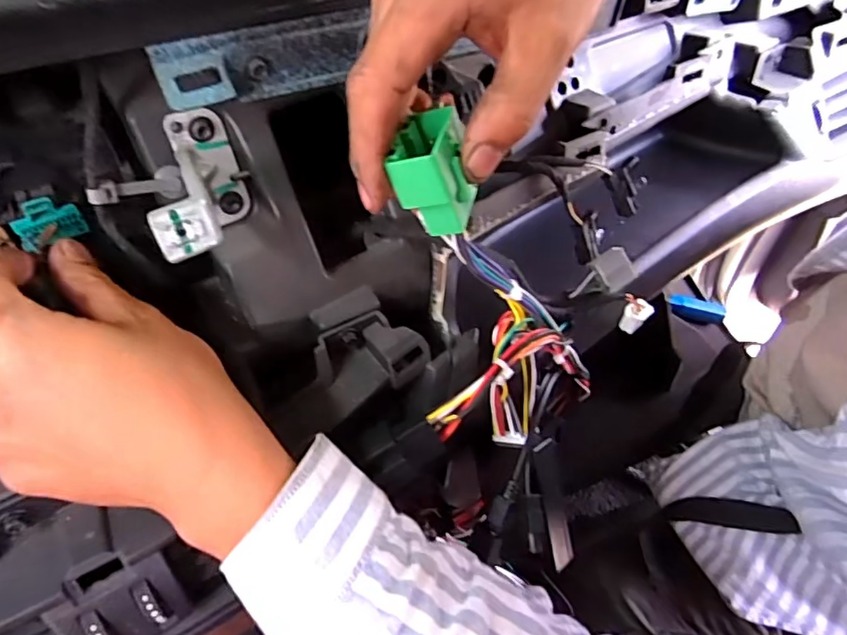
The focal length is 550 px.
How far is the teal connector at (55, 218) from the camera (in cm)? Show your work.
Edges: (14, 233), (78, 209)
True span: about 3.4 cm
Span in the image = sqrt((78 - 14)^2 + (233 - 209)^2) = 68 px
Distance = focal length * true span / span in the image = 550 * 3.4 / 68 = 27.5 cm
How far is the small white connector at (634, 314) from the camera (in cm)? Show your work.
Edges: (646, 301), (619, 329)
True span: about 2.5 cm
Span in the image = sqrt((646 - 619)^2 + (329 - 301)^2) = 39 px
Distance = focal length * true span / span in the image = 550 * 2.5 / 39 = 35.3 cm
